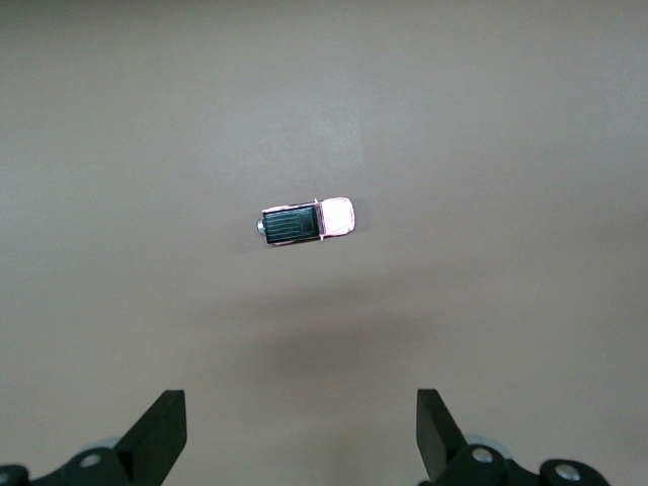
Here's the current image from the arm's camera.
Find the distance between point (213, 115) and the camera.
548 millimeters
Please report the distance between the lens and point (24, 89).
542 millimeters
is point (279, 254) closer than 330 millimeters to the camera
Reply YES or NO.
NO
